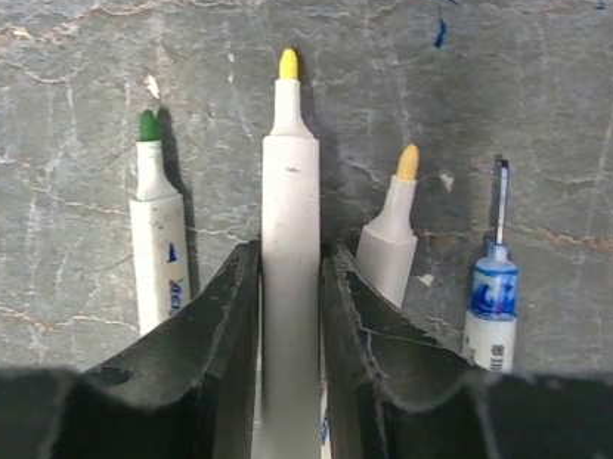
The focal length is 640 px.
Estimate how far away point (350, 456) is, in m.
0.080
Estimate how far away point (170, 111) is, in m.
0.153
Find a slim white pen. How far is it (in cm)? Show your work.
Position in the image: (160, 247)
Edge pixels: (131, 223), (183, 219)
Apparent span = √((183 - 131)² + (223 - 219)²) = 52 px
Physical span ≈ 1.2 cm
Distance from the camera = focal length × physical span / apparent span = 640 × 1.2 / 52 = 14.8 cm
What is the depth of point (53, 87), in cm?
15.6
